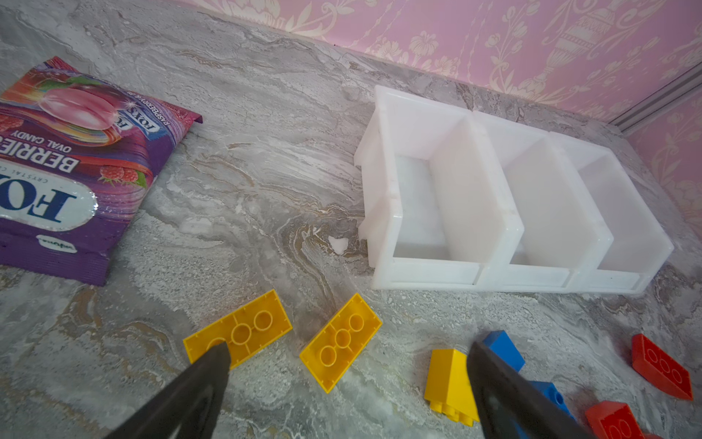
The camera's distance to pixel (348, 94) comes out to 35.7 cm.
Pixel (244, 387) is at a depth of 18.0 cm.
The estimated depth of the candy bag located at (68, 171) from the camera is 17.8 cm.
The z-distance from the camera to pixel (414, 120) is 28.0 cm.
Of pixel (505, 372) and pixel (508, 88), the one nearer the lens is pixel (505, 372).
From the lens, pixel (399, 398) is about 20.6 cm away.
In this image, the depth of pixel (515, 49) is roughly 45.8 cm.
